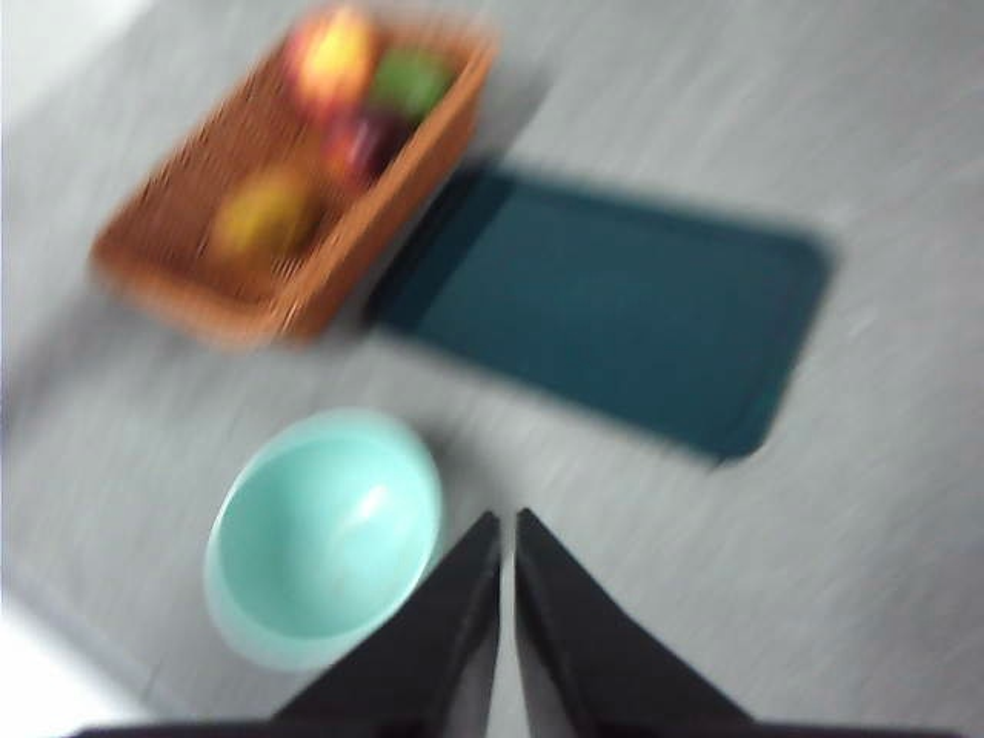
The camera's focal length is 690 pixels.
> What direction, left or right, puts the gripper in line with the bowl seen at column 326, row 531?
left
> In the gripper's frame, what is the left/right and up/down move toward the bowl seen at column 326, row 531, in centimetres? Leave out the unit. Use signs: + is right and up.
-10.3, -16.2
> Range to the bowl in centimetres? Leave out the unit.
40.2
